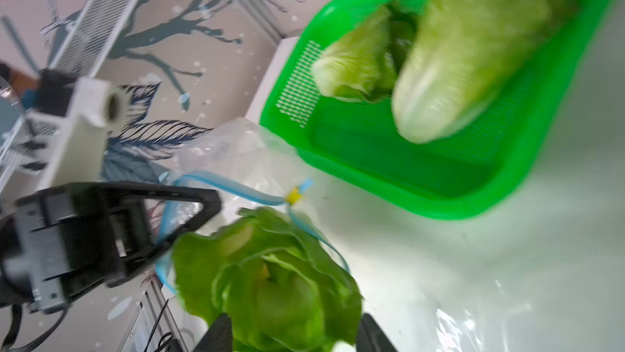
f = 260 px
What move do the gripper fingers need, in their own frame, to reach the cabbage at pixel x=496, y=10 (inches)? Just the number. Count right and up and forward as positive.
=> [+6.6, +4.3, +7.4]
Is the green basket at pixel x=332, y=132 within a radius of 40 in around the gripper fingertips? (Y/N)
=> Y
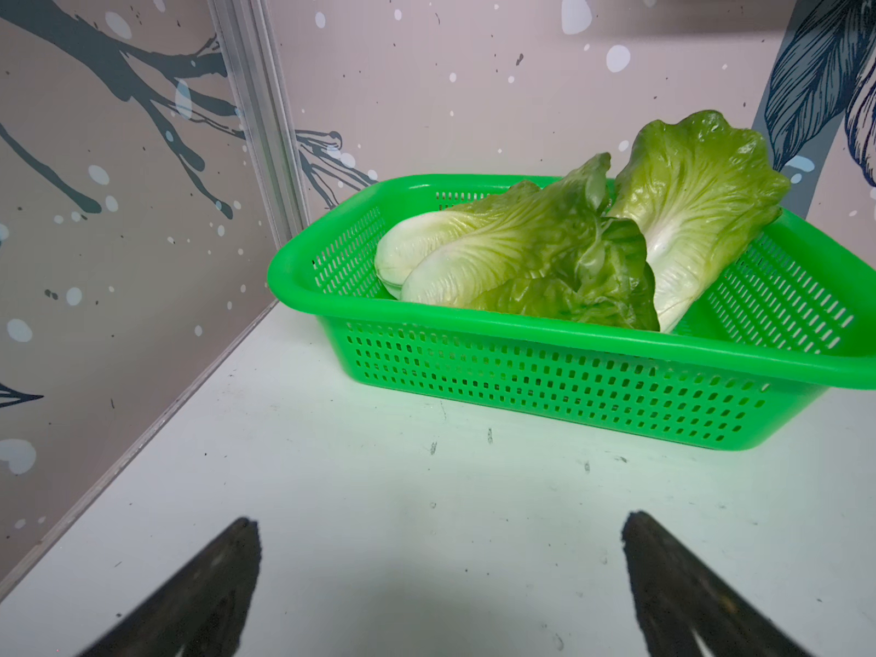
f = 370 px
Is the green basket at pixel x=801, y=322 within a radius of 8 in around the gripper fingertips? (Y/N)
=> N
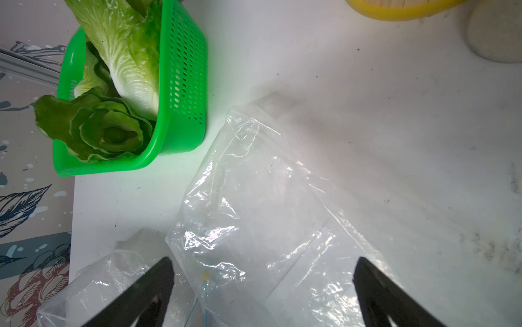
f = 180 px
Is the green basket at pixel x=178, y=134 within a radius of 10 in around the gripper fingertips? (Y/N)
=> Y
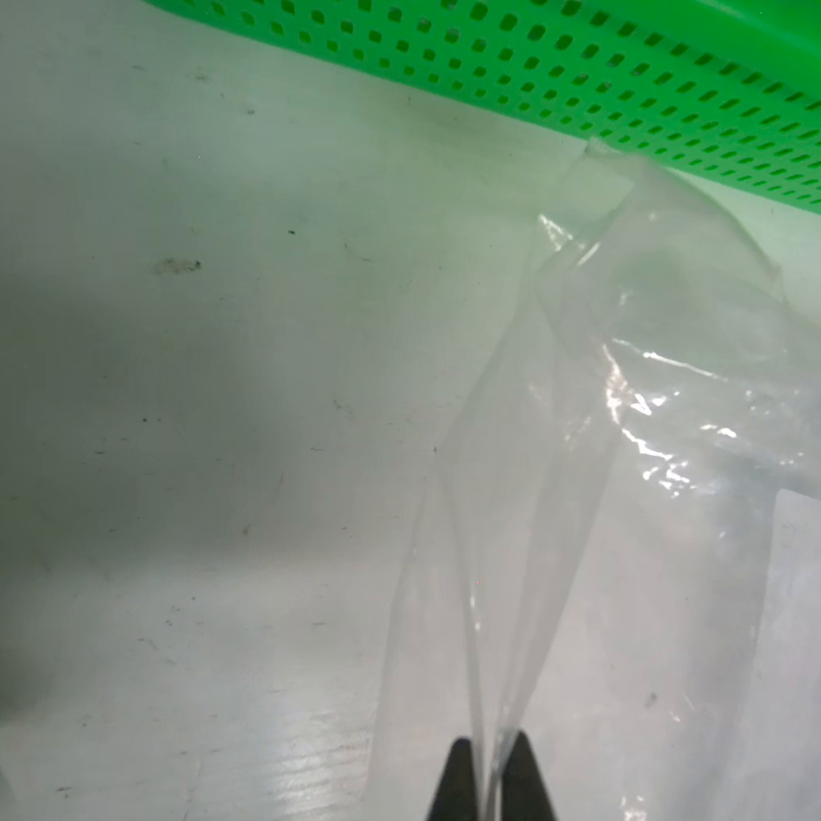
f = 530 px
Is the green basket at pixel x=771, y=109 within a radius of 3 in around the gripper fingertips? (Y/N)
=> N
